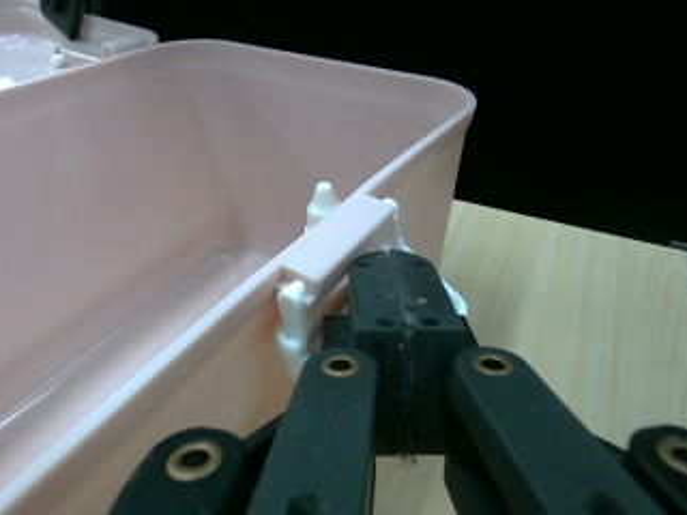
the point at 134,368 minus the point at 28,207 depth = 3.1 cm
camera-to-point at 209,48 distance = 23.3 cm
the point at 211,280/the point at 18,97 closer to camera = the point at 18,97
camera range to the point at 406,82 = 19.1 cm
